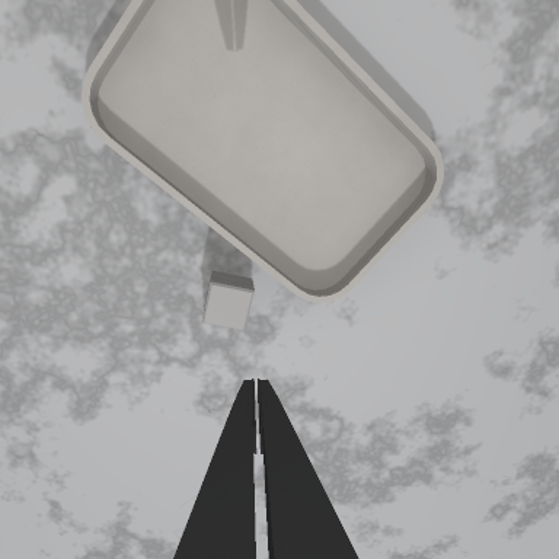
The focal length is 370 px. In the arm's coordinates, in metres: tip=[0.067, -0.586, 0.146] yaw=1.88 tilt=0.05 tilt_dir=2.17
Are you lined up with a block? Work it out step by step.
Block: pixel (229, 300)
Where the gripper would land: (244, 296)
Gap right in the image ≈ -0.008 m
Gap up in the image ≈ -0.002 m
Image right, in the arm's axes = (cos(yaw), sin(yaw)) = (cos(1.88), sin(1.88)) = (-0.304, 0.953)
Image up, in the arm's axes = (-sin(yaw), cos(yaw)) = (-0.953, -0.304)
Move = gap right × image right + gap up × image up = -0.008 × (-0.304, 0.953) + (-0.002) × (-0.953, -0.304) = (0.004, -0.007) m
Goal = tip + move = (0.067, -0.586) + (0.004, -0.007) = (0.071, -0.593) m
Distance to move = √(0.004² + (-0.007)²) = 0.008 m
Lined up (within 0.02 m)? 0.008 < 0.02, so yes
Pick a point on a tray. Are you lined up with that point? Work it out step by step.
Tray: pixel (264, 136)
Where the gripper would land: (244, 296)
Gap right in the image ≈ 0.013 m
Gap up in the image ≈ 0.081 m
Image right, in the arm's axes = (cos(yaw), sin(yaw)) = (cos(1.88), sin(1.88)) = (-0.304, 0.953)
Image up, in the arm's axes = (-sin(yaw), cos(yaw)) = (-0.953, -0.304)
Move = gap right × image right + gap up × image up = 0.013 × (-0.304, 0.953) + 0.081 × (-0.953, -0.304) = (-0.081, -0.012) m
Goal = tip + move = (0.067, -0.586) + (-0.081, -0.012) = (-0.014, -0.598) m
Distance to move = √((-0.081)² + (-0.012)²) = 0.082 m
Lined up (within 0.02 m)? 0.082 ≥ 0.02, so no
